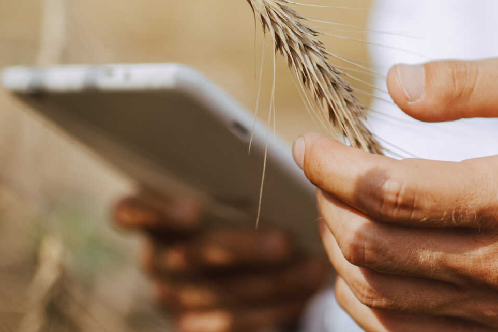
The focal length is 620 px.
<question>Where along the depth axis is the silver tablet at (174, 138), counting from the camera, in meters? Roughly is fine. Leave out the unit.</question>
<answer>0.33</answer>
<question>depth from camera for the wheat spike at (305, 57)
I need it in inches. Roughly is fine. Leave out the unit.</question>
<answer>8</answer>
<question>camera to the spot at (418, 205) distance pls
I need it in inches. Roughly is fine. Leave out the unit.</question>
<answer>8</answer>
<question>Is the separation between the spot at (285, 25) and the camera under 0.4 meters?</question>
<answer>Yes</answer>
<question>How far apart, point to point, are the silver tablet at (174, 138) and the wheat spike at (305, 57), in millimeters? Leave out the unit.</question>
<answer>137</answer>
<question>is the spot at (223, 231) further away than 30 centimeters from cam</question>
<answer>Yes</answer>
